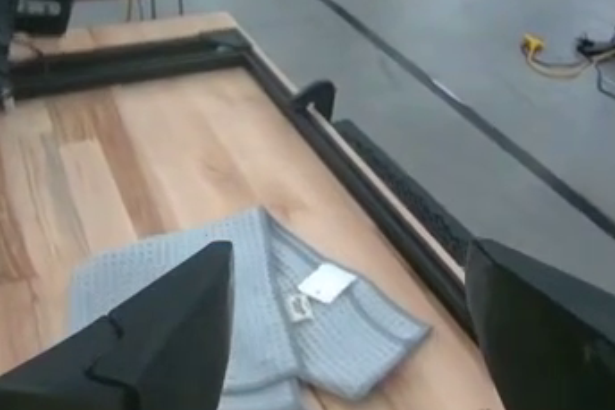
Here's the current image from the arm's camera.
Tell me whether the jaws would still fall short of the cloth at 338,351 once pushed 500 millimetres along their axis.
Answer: No
